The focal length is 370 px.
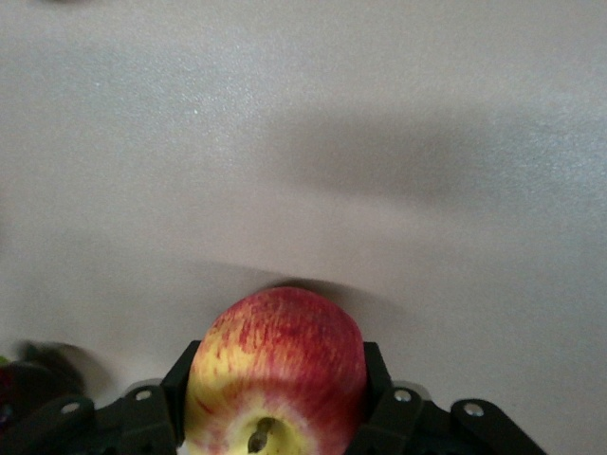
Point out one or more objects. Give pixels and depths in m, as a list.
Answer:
- apple (276,373): 0.113 m

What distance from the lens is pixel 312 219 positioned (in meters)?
0.157

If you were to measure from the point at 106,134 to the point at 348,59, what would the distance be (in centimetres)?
10.5

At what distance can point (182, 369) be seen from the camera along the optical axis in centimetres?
13.2

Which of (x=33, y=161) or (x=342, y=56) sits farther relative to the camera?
(x=33, y=161)

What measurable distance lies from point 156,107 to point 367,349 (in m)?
0.131

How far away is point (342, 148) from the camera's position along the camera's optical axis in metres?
0.147

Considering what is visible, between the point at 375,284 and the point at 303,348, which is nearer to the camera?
the point at 303,348

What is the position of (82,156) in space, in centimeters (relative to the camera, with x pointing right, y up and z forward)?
(-9.7, 3.3, 15.9)

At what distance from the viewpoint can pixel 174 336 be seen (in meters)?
0.179

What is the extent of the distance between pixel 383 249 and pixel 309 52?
0.084 m

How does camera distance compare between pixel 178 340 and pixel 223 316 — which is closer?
pixel 223 316

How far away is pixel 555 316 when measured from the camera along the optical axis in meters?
0.158

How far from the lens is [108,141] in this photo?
0.156 metres

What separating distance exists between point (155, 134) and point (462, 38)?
0.126 m

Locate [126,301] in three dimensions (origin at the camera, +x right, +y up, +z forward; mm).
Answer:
(-87, -34, 176)

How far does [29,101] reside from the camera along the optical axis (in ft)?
0.509

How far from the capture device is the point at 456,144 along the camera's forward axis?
14.3 cm
